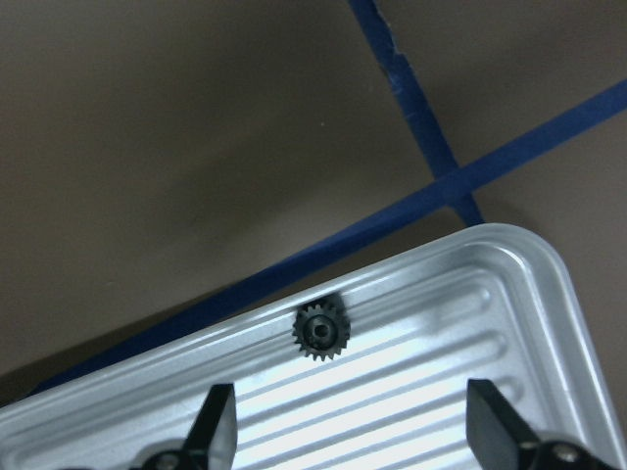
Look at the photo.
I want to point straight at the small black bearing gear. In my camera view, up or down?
Up
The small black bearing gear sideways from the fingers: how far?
0.4 inches left
